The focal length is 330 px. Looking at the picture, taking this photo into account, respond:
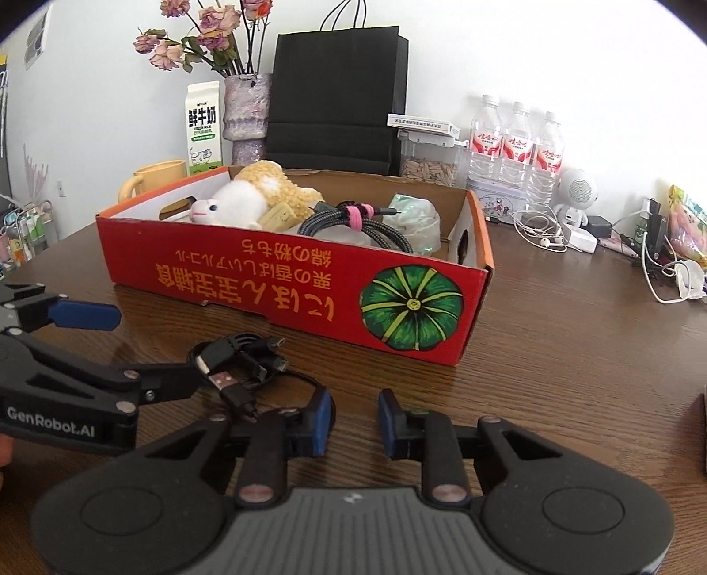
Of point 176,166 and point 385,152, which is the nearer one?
point 176,166

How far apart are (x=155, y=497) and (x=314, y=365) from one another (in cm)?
15.2

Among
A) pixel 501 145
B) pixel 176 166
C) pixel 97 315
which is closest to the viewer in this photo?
pixel 97 315

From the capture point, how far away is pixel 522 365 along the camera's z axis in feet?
0.690

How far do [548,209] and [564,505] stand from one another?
65.1 centimetres

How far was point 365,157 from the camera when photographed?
21.18 inches

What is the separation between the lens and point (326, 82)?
48.6 centimetres

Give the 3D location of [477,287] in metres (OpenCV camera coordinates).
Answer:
(0.066, -0.017, 0.167)

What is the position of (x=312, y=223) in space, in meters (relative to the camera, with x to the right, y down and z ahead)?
(-0.030, -0.069, 0.229)

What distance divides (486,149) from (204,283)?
1.777ft

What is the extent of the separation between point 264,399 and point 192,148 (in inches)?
24.82

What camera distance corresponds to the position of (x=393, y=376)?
0.642ft

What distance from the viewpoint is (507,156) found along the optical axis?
509mm

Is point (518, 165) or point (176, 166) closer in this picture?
point (176, 166)

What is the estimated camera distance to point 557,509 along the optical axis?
44 mm

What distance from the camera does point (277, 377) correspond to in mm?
180

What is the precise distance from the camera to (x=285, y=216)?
0.252m

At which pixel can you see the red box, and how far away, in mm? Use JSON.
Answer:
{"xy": [283, 283], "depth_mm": 201}
